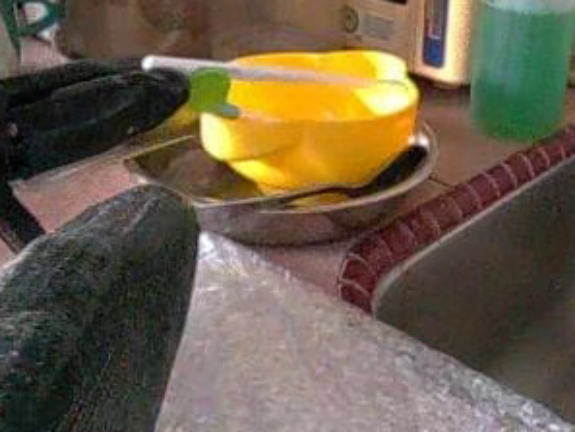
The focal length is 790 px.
The z-distance from the camera to the spot at pixel (148,229) is 9.0 centimeters.
Measured from the camera, the spot at pixel (411,88) is 38.6 centimeters away.
Of the spot at pixel (457,411) and the spot at pixel (515,171), nearest the camera position is the spot at pixel (457,411).
The camera is separated from the spot at pixel (483,70) by 46.3 centimeters.
The segment joining the spot at pixel (140,12) and the spot at pixel (483,70) has a length of 22.5 centimeters.
